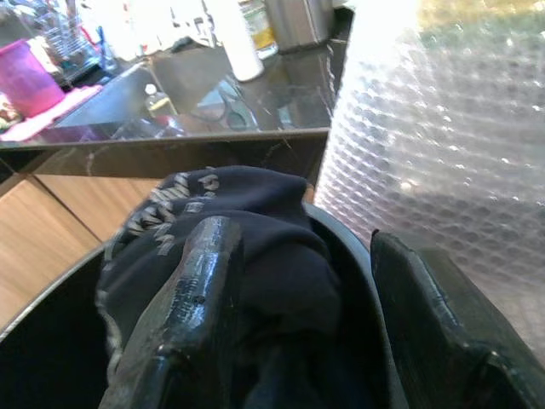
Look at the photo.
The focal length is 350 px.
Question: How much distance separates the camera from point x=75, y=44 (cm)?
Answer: 103.9 cm

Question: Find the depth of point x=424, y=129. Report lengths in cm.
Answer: 17.7 cm

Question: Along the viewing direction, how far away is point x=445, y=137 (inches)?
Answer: 6.8 in

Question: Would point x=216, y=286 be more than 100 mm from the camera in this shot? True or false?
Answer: False

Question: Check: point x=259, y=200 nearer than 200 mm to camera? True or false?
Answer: True

